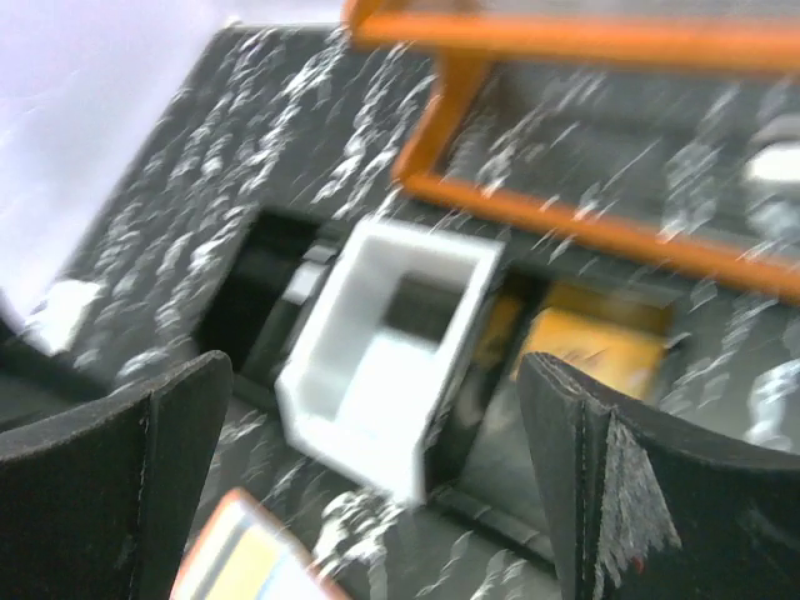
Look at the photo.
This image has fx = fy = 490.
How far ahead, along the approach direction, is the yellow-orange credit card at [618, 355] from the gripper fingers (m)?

The fingertips would come level with the yellow-orange credit card at [618, 355] after a forward move of 0.106 m.

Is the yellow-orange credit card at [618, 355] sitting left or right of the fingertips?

To reach the yellow-orange credit card at [618, 355], the hand has to go right.

